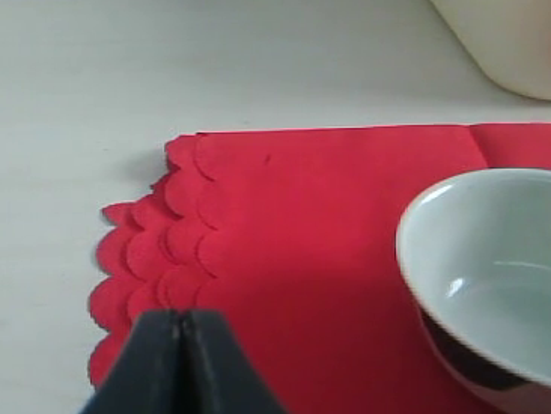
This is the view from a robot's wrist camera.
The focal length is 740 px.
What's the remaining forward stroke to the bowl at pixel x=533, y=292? about 18.7 cm
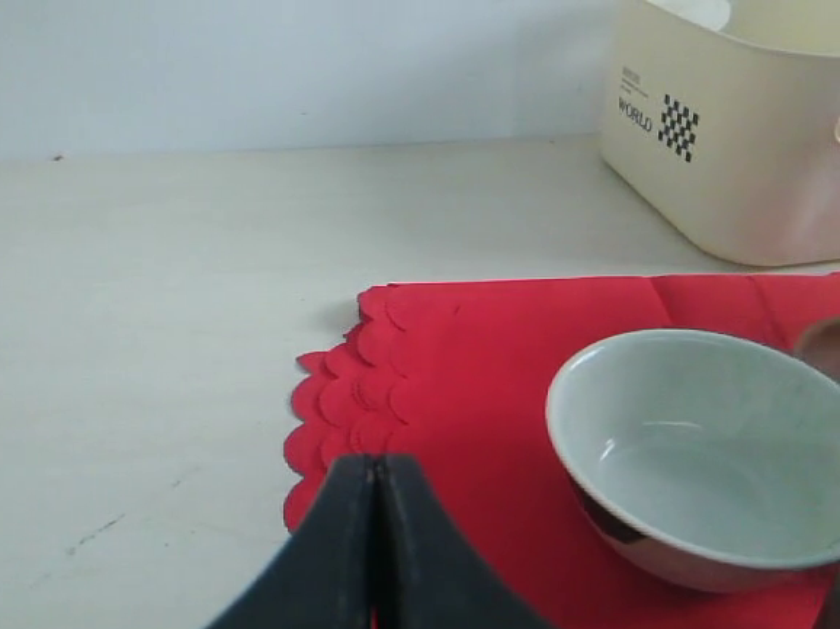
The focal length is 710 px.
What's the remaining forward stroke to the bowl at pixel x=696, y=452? about 19.2 cm
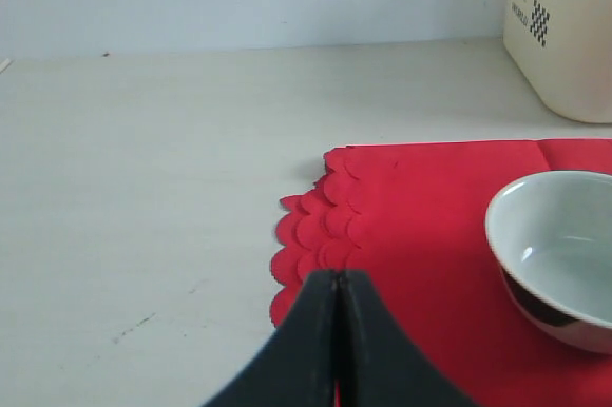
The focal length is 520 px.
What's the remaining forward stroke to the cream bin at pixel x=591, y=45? about 35.6 cm
